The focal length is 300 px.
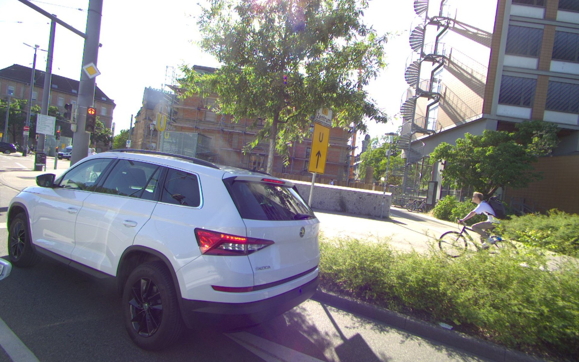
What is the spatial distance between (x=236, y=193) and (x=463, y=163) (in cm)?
2271

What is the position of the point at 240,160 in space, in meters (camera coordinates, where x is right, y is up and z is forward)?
(-5.67, 3.12, 33.57)

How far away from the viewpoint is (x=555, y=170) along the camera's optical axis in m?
20.1

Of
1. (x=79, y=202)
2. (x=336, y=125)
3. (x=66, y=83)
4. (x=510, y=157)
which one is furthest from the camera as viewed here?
(x=66, y=83)

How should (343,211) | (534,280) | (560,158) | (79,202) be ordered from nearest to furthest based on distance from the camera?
(79,202) < (534,280) < (343,211) < (560,158)

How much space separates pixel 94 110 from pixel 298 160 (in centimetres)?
2536

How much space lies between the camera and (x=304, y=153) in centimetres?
3431

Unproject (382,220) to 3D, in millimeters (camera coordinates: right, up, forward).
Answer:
(4395, -1457, 14247)

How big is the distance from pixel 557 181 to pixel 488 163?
562cm

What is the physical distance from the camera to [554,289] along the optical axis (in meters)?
3.57

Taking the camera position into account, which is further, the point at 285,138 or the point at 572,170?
the point at 572,170

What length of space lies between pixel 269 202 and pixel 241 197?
294 millimetres

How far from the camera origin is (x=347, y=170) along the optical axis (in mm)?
33714

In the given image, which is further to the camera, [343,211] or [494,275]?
[343,211]

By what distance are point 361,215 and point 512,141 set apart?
432 inches

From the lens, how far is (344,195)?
1595 centimetres

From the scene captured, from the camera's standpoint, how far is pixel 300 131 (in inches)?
272

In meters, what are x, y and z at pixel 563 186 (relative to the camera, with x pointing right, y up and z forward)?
(17.77, 0.13, 19.41)

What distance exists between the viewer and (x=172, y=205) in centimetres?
256

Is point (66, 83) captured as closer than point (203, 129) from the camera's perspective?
No

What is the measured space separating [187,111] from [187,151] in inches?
440

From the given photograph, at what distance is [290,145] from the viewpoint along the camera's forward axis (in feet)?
25.1

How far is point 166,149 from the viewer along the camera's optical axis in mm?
25973
